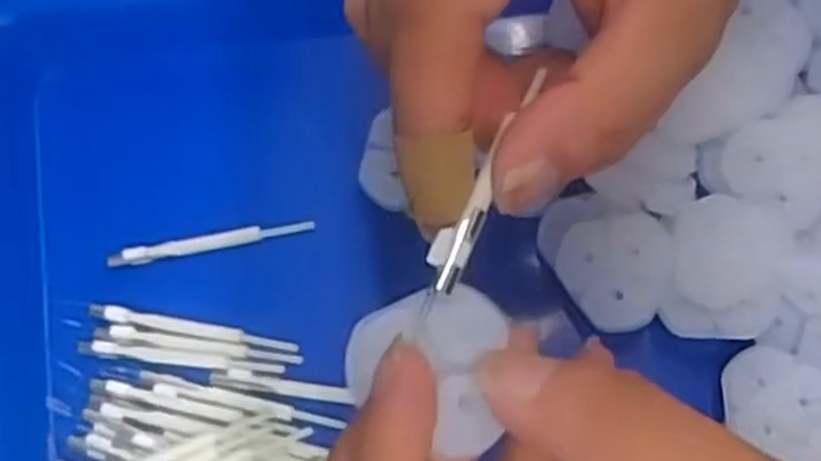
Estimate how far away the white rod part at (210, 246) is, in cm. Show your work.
Edges: (106, 262), (316, 224)
Physical size ≈ 7.3 cm
Size in pixels = √((316 - 106)² + (262 - 224)²) = 213 px
Focal length ≈ 950 px
Depth = focal length · physical size / size in pixels = 950 · 7.3 / 213 = 32.6 cm
